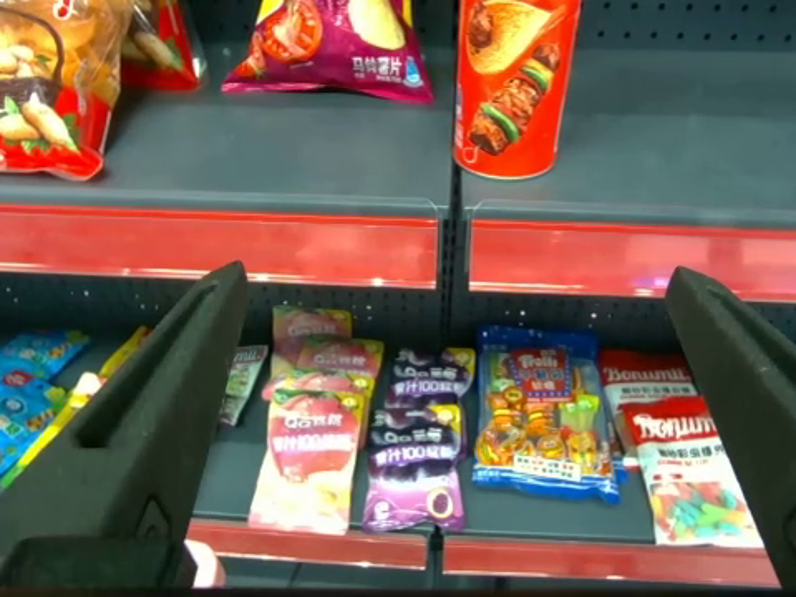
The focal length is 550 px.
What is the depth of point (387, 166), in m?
0.345
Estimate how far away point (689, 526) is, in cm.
58.1
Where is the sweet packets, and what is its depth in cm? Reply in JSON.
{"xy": [425, 436], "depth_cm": 64.7}
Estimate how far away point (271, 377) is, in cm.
69.8
